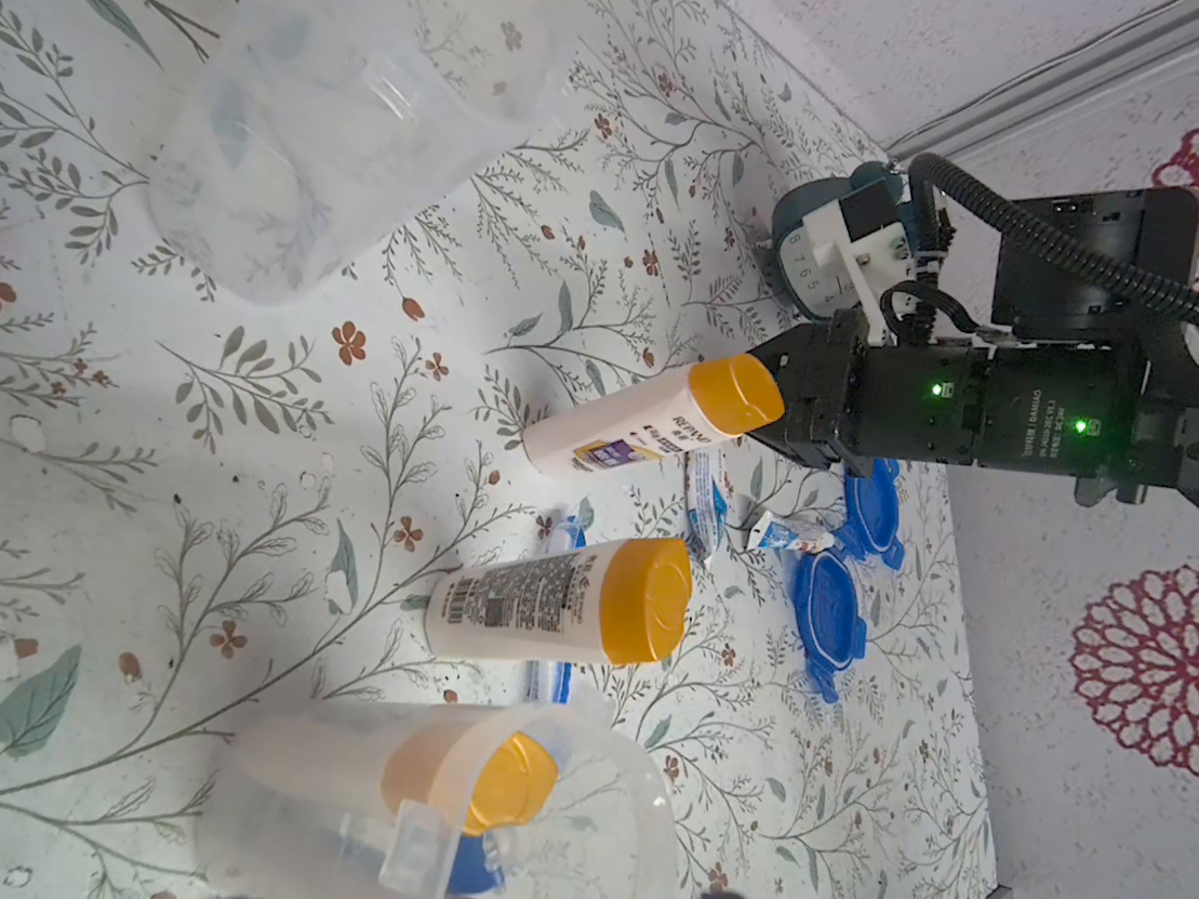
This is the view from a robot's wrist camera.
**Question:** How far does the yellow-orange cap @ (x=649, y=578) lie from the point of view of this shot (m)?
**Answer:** Its depth is about 0.230 m.

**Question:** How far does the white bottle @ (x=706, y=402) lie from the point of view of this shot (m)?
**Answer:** Its depth is about 0.284 m.

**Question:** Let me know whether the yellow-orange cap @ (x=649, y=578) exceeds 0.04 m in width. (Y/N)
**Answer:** N

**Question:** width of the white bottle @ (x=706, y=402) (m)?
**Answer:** Close to 0.031 m.

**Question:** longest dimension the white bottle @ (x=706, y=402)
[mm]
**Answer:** Somewhere around 115 mm.

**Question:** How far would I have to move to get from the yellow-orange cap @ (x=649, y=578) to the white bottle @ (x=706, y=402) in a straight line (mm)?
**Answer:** Just about 88 mm.

